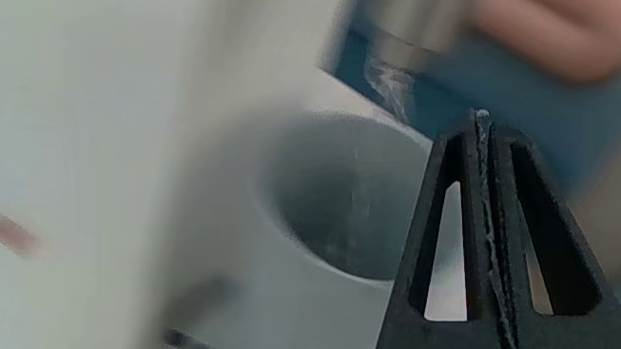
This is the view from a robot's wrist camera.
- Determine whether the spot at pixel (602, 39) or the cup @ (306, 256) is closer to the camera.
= cup @ (306, 256)
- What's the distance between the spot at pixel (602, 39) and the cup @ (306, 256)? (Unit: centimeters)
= 90.4
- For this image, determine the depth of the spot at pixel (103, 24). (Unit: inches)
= 6.5
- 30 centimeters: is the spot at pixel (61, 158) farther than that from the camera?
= No.
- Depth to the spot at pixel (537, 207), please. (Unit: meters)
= 0.105
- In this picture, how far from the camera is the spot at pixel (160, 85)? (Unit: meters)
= 0.184
